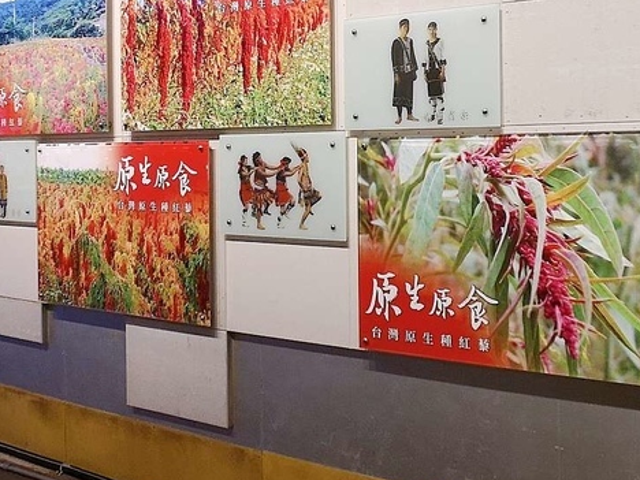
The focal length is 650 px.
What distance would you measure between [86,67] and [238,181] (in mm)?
1092

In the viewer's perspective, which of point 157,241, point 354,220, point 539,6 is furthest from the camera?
point 157,241

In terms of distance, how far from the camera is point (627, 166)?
77.6 inches

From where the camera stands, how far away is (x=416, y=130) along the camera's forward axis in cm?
240

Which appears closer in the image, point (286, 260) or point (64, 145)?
point (286, 260)

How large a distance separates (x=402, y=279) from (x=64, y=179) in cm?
198

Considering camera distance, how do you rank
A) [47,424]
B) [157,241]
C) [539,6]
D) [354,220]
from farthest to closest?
[47,424]
[157,241]
[354,220]
[539,6]

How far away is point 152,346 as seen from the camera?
10.9 feet

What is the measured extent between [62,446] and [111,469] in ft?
1.27

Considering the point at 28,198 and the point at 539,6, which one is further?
the point at 28,198

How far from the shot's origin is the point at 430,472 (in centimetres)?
257

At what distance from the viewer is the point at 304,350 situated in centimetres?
285

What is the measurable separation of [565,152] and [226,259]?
1586 millimetres

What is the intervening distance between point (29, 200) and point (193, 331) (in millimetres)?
1305

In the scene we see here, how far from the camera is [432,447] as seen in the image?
8.39 feet

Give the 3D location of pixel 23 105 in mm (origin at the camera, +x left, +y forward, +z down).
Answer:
(1566, 3652, -741)

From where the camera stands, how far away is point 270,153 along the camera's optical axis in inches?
110

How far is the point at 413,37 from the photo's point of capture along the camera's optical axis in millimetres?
2331

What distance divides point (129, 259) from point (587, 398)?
2.19 m

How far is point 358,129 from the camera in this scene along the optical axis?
2527 millimetres

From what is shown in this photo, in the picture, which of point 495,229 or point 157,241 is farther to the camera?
point 157,241

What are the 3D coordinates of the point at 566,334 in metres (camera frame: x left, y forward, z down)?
(-0.84, 2.15, 0.31)

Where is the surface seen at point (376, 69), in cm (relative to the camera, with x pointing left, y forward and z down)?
(-23, 244, -67)
